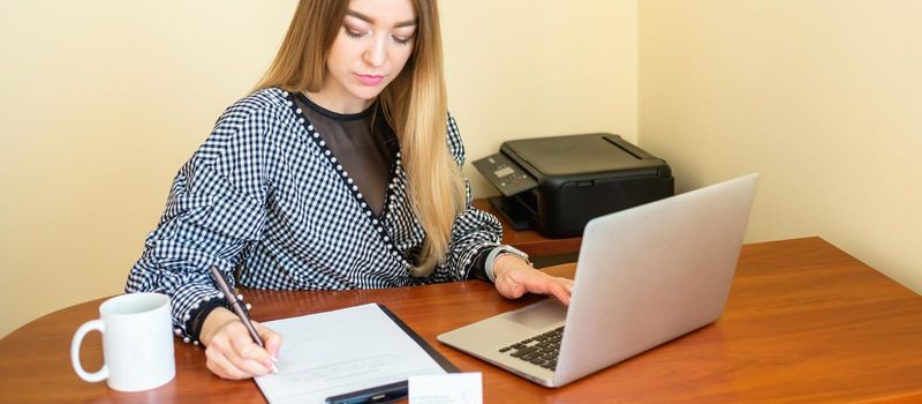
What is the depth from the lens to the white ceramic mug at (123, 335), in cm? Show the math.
Opposite edges: (70, 345), (174, 345)
Real span parallel to the image plane ≈ 12.7 cm
Span in pixels = 174 - 70 = 104 px
Focal length ≈ 1000 px
Depth = focal length * real span / span in pixels = 1000 * 12.7 / 104 = 122.1 cm
